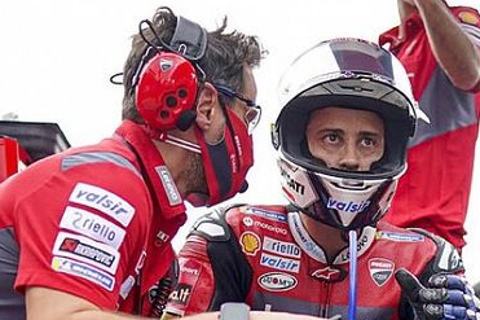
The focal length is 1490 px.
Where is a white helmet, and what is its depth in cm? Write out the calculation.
Pixel: (343, 90)
Endpoints: (334, 226), (351, 39)
Size in pixels = √((351 − 334)² + (226 − 39)²) = 188 px
Actual size ≈ 31.5 cm
Depth = focal length × actual size ÷ size in pixels = 1490 × 31.5 ÷ 188 = 249.7 cm
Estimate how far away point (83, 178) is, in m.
1.91
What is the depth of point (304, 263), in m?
2.54
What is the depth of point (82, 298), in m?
1.84
